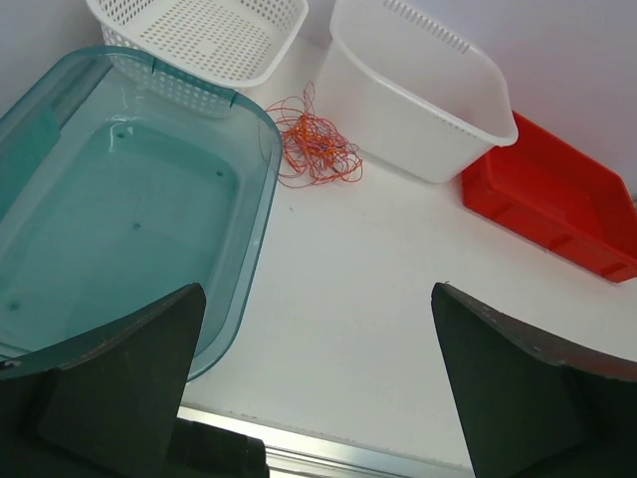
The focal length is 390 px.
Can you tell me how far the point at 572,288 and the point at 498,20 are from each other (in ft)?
1.70

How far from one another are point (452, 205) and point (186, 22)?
56.4 centimetres

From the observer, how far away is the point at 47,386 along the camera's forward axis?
67 mm

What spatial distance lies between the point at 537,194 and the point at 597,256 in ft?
0.59

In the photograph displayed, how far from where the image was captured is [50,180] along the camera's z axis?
42.6cm

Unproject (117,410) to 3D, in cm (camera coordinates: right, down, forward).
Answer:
(-4.3, 3.7, 8.9)

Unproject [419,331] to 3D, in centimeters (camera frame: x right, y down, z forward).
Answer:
(15.4, 11.2, 52.9)

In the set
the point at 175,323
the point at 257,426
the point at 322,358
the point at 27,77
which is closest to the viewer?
the point at 175,323

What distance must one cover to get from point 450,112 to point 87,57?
644 millimetres

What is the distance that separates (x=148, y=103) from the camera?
1.655 ft

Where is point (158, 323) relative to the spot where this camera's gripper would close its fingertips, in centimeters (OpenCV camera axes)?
(-4.0, 0.4, -4.0)

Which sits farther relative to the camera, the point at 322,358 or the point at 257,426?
the point at 322,358

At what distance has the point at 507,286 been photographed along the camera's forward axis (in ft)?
2.12

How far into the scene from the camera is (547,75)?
75.3 centimetres

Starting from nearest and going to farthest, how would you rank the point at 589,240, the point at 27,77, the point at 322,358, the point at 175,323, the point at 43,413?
the point at 43,413
the point at 175,323
the point at 322,358
the point at 27,77
the point at 589,240

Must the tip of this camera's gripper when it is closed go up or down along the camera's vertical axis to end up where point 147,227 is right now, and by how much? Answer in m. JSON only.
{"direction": "up", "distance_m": 0.043}

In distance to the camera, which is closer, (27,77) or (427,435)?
(427,435)

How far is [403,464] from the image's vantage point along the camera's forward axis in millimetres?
434

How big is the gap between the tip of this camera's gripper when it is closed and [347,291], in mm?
373

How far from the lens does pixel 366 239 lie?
57.3cm

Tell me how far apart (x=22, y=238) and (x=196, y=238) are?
0.556 feet

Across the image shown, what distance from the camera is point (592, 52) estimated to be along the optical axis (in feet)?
2.31

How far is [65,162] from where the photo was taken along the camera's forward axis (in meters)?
0.45

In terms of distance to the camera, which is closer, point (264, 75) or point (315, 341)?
point (315, 341)

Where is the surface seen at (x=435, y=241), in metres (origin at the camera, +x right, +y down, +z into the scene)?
(0.210, -0.013, 0.631)

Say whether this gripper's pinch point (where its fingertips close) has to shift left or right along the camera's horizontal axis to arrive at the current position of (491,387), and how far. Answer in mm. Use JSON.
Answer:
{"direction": "right", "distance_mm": 48}

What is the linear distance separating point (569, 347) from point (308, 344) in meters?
0.39
